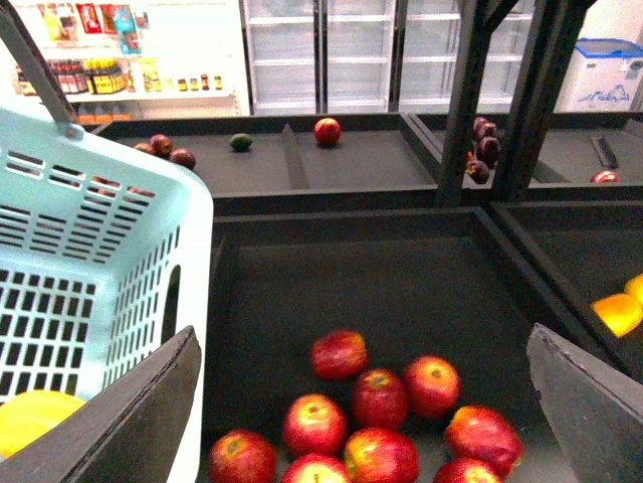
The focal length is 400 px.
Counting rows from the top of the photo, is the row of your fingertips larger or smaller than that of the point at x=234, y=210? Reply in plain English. The row number is larger for the fingertips.
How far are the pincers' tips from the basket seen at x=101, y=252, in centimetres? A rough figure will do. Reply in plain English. The Euclidean distance from the gripper fingertips to the basket seen at x=101, y=252 is 41 cm.
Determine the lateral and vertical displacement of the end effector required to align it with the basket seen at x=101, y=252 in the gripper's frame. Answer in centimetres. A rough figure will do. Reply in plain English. Aligning the claw with the basket seen at x=101, y=252 in the gripper's frame takes 25 cm left and 15 cm down.
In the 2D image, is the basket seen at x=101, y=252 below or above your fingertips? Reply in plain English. The basket seen at x=101, y=252 appears above the fingertips in the 2D image.
